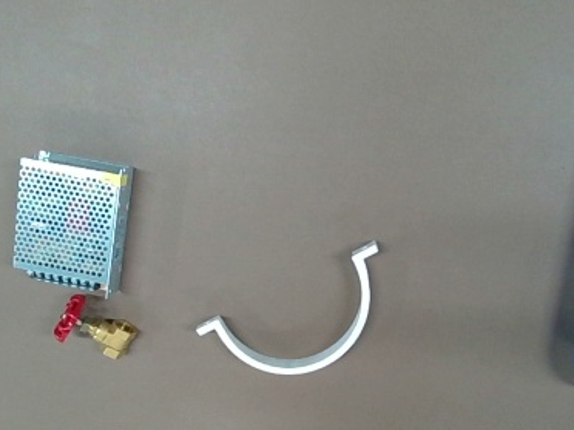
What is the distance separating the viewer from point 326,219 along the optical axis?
59.6cm

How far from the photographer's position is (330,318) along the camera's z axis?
1.994 feet

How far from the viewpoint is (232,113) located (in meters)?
0.59

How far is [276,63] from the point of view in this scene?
58.2 cm

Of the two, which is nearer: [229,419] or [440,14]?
[440,14]

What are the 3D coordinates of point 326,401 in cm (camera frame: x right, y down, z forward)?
(4.2, 19.8, 61.8)

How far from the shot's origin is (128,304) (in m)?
0.62

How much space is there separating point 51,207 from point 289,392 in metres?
0.30

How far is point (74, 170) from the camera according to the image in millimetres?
570

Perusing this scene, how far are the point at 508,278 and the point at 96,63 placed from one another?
1.493 feet

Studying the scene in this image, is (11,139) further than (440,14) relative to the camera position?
Yes

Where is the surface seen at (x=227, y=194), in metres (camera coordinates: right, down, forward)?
(-0.059, -0.019, 0.600)

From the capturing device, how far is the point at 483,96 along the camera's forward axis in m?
0.57

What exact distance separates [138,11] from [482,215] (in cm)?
38.3

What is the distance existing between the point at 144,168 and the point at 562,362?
0.47 m

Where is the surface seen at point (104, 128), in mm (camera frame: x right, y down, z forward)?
(-181, -84, 600)

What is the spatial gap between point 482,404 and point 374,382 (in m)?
0.12

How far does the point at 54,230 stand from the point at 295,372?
277 mm

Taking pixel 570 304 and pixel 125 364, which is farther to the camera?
pixel 125 364

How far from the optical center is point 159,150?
0.60 meters

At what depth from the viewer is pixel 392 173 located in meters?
0.59
